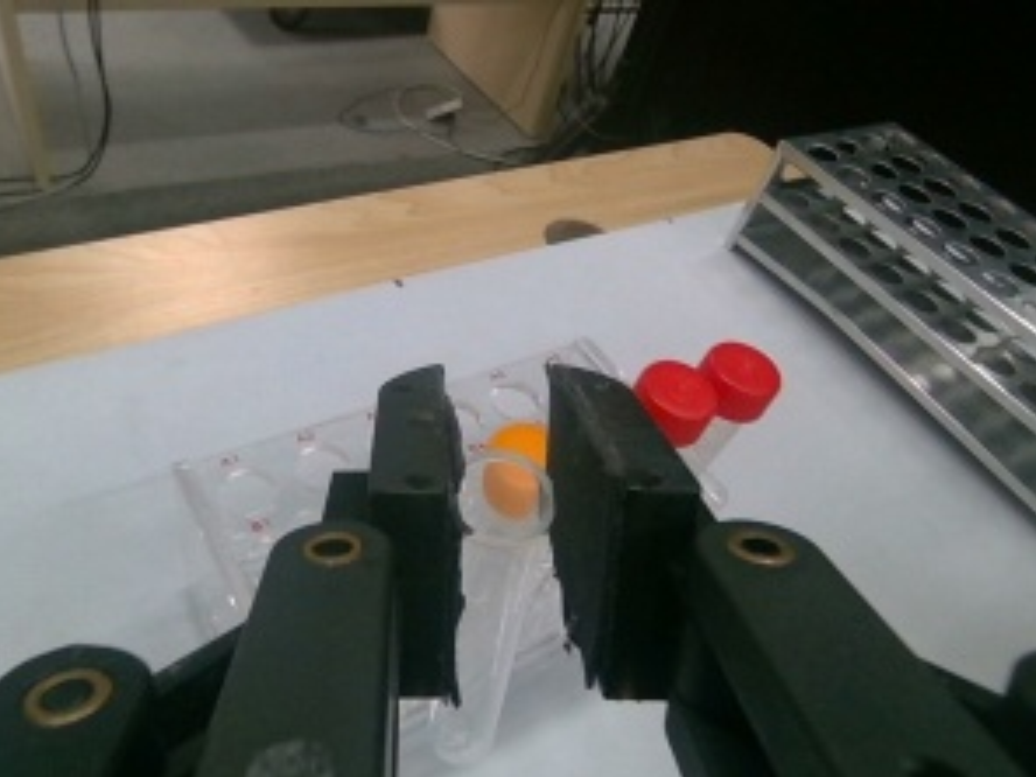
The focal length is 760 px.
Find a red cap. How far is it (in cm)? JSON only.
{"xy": [673, 390], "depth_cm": 18.9}
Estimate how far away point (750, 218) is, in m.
0.456
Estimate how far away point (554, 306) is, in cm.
40.8
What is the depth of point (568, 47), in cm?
177.4
